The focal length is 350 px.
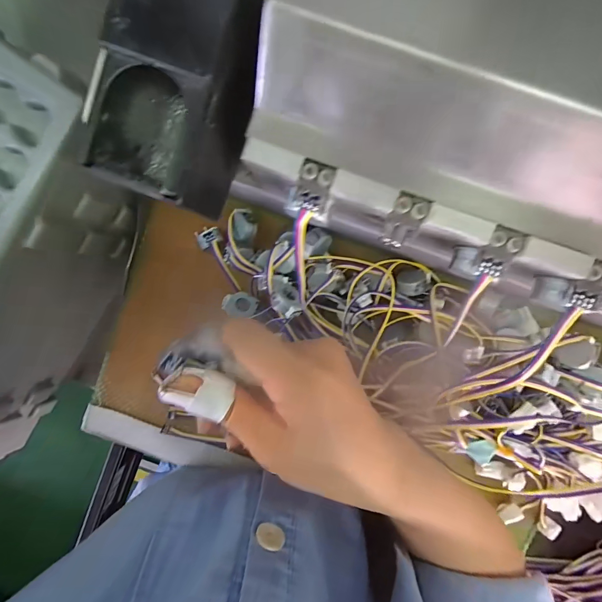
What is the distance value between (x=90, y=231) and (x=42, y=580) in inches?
9.85

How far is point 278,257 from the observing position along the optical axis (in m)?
0.29

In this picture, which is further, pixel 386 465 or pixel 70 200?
pixel 70 200

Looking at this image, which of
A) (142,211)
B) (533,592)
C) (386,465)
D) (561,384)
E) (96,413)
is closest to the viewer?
(386,465)

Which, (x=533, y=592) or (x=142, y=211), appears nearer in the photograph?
(x=533, y=592)

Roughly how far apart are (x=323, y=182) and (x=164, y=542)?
23.1cm

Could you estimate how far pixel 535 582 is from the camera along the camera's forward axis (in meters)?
0.24

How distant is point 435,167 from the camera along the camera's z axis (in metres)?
0.15

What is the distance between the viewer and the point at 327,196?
0.16 m

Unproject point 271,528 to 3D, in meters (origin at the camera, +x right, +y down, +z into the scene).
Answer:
(-0.018, 0.137, 0.212)

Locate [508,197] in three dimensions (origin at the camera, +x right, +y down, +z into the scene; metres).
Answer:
(0.092, -0.046, 0.156)

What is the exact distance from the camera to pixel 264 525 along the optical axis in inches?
8.36

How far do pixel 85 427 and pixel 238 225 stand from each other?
0.877 feet

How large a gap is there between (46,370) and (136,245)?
187 millimetres

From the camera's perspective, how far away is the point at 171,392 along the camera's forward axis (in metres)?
0.15

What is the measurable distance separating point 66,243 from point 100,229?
1.46 inches

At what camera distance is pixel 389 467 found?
186mm

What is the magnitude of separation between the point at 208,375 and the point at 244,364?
1.6cm

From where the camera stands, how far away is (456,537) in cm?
22.5

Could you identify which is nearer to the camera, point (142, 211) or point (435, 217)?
point (435, 217)

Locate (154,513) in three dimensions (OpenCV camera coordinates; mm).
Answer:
(-99, 143, 239)

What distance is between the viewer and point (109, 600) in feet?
0.63

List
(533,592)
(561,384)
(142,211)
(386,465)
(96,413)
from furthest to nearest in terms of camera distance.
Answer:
(96,413)
(142,211)
(561,384)
(533,592)
(386,465)
